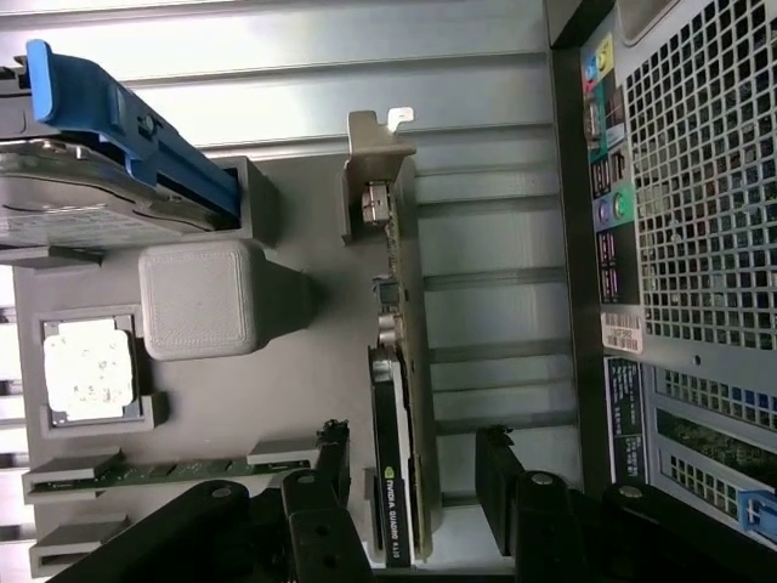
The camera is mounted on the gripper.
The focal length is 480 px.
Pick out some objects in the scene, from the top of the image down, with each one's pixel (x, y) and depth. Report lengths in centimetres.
- gray component fixture board: [257, 80]; 26.0 cm
- gray component fixture board: [301, 380]; 25.5 cm

